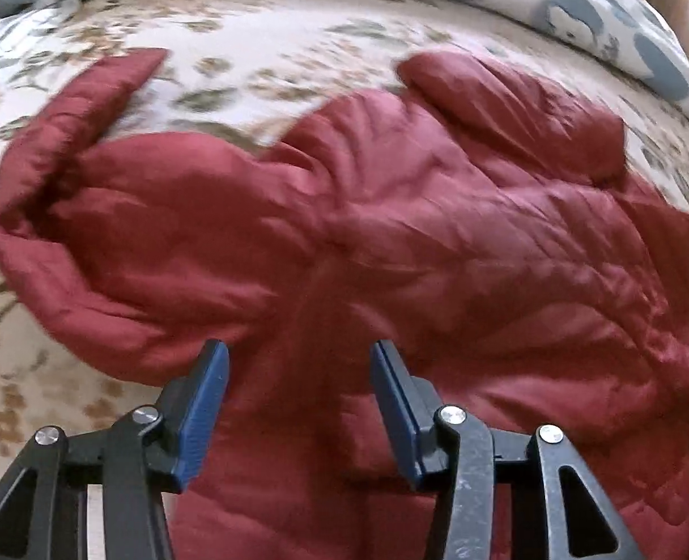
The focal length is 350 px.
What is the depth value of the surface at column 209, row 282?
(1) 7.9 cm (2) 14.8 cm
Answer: 2
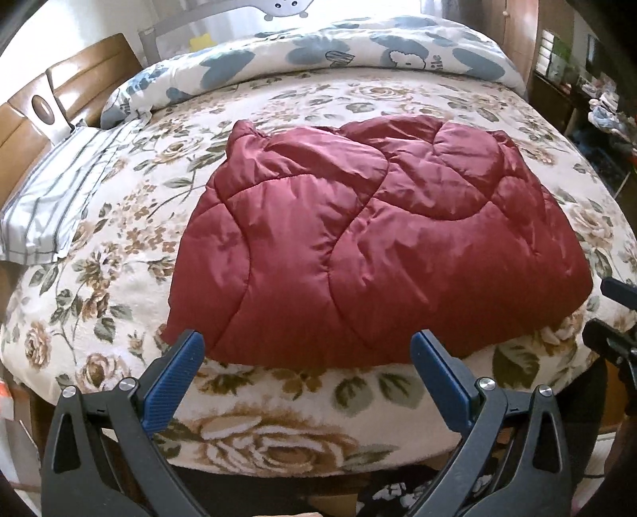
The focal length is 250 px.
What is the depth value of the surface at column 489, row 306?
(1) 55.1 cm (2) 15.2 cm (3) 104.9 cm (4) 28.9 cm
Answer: 2
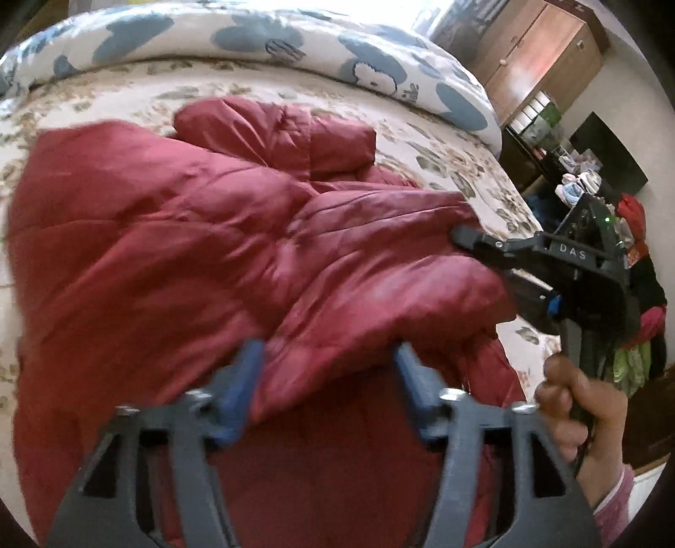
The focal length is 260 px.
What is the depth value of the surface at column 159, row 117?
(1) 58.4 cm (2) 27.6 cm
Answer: 2
